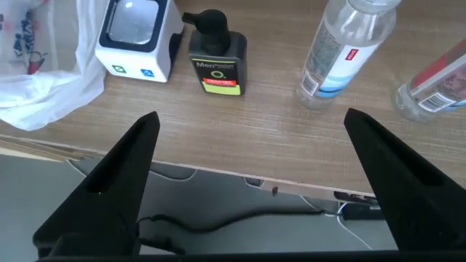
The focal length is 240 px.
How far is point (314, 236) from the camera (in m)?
0.935
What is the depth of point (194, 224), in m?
0.979
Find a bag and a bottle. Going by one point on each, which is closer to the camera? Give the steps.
Bag: pixel (60, 84), depth ≈ 31.0 cm
Bottle: pixel (358, 22), depth ≈ 18.2 cm
Depths: 18.2 < 31.0
Answer: bottle
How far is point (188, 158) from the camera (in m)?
0.335
